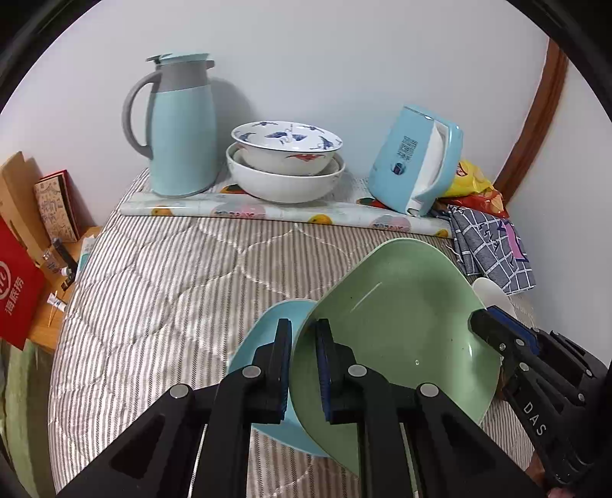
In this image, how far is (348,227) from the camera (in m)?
0.373

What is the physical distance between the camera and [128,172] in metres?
0.413

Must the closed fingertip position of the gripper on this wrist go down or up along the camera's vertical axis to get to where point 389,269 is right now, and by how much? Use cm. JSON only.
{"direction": "up", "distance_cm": 3.3}

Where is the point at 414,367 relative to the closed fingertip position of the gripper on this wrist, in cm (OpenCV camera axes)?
(7.9, 3.6, 1.0)

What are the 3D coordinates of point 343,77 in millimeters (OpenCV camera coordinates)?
(79, -361, 337)

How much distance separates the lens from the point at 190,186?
34.2 centimetres

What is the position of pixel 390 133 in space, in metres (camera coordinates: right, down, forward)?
(0.165, -0.247, 0.368)

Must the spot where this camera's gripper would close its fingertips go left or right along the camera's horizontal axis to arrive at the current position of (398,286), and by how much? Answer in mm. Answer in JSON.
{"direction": "right", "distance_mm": 65}

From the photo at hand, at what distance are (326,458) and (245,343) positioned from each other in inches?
5.51

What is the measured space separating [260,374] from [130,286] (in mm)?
262

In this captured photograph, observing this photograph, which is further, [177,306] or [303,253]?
[303,253]

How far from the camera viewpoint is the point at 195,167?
328mm

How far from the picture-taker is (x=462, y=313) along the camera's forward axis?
143mm

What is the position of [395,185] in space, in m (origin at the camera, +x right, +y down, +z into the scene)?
(0.170, -0.146, 0.387)

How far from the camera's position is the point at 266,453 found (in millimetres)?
165

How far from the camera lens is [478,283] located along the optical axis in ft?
0.892

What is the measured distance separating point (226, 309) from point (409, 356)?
0.194 meters

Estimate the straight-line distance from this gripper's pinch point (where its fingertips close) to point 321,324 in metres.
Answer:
0.022

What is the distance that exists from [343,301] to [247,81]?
43.1 centimetres

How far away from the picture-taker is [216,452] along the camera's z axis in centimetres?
4.3

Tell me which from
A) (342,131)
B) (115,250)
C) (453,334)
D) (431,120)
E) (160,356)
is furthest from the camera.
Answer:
(342,131)

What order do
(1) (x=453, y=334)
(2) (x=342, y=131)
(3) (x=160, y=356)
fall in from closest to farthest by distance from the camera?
(1) (x=453, y=334), (3) (x=160, y=356), (2) (x=342, y=131)

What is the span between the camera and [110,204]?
1.513 feet

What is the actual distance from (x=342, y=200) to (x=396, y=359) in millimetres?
335

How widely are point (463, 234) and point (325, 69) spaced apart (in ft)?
1.317

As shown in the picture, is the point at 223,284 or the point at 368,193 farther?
the point at 368,193

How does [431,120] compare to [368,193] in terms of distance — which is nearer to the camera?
[431,120]
